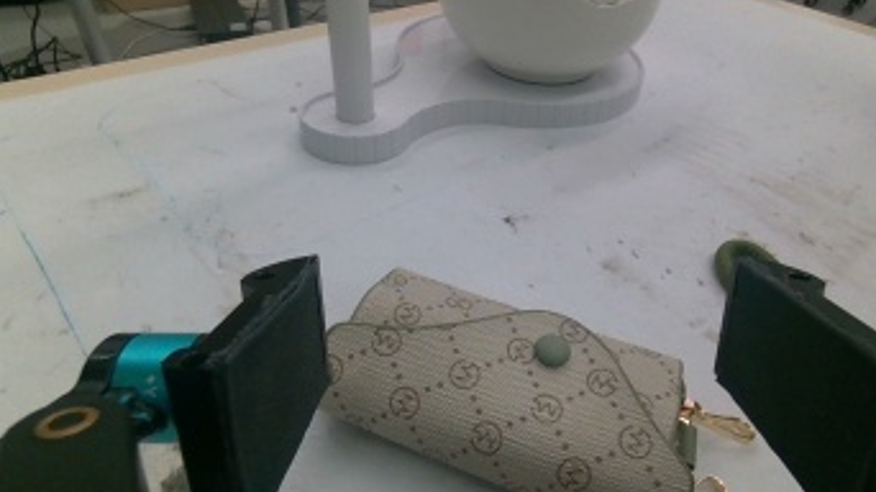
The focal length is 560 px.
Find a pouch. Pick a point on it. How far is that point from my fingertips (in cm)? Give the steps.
Where the fingertips would meet: pixel (521, 321), depth ≈ 11.4 cm
Pouch: pixel (513, 406), depth ≈ 15.1 cm
Forward = object depth − fingertip depth = 15.1 − 11.4 = 3.7 cm
Right of the fingertips ≈ 0.1 cm
Down from the fingertips ≈ 2.5 cm
Total distance = √(forward² + right² + down²) = √(3.7² + 0.1² + 2.5²) = 4.5 cm
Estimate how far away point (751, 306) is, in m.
0.098
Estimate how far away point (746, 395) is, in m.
0.098
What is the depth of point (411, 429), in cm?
15.4
